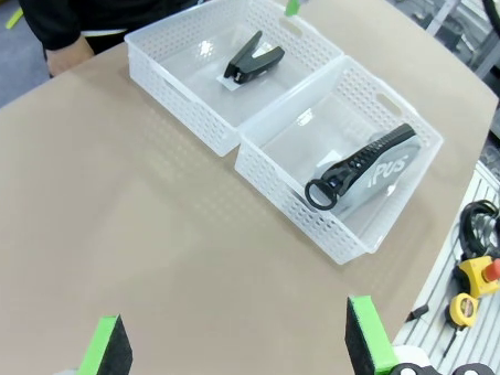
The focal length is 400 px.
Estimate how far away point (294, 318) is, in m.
0.454
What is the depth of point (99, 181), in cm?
48.6
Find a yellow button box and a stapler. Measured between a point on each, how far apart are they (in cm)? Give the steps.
Yellow button box: at (480, 275), depth ~ 64.4 cm
Stapler: at (251, 55), depth ~ 61.4 cm
Offset across the image ~ 59.8 cm
Depth offset = 64.4 - 61.4 = 3.0 cm
Distance = sqrt(offset across the image**2 + depth offset**2) = sqrt(59.8**2 + 3.0**2) = 59.9 cm
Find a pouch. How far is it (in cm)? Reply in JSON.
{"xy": [370, 168], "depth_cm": 47.8}
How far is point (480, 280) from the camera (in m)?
0.637
